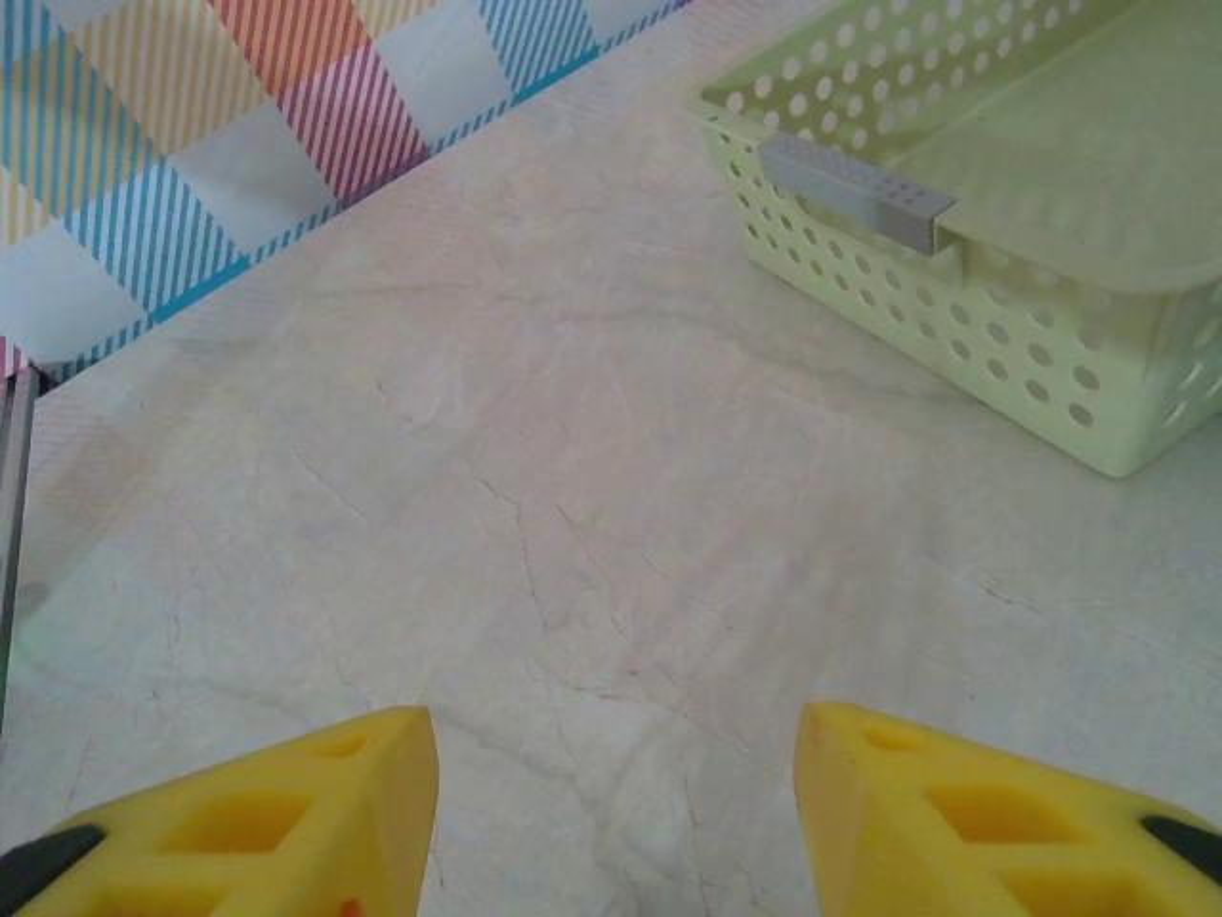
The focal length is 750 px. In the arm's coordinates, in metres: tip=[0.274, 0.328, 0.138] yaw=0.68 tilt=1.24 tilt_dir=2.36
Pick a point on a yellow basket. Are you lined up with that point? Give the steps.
Yellow basket: pixel (1037, 258)
Where the gripper would land if lowered straight down: below the picture
Error right in the picture ≈ 0.098 m
Error up in the picture ≈ 0.119 m
Picture right, in the arm's axes = (cos(yaw), sin(yaw)) = (cos(0.68), sin(0.68)) = (0.778, 0.629)
Picture up, in the arm's axes = (-sin(yaw), cos(yaw)) = (-0.629, 0.778)
Move = error right × picture right + error up × picture up = 0.098 × (0.778, 0.629) + 0.119 × (-0.629, 0.778) = (0.001, 0.154) m
New position = tip + move = (0.274, 0.328) + (0.001, 0.154) = (0.275, 0.482) m
Length of the move = √(0.001² + 0.154²) = 0.154 m
Lined up (within 0.02 m)? 0.154 ≥ 0.02, so no
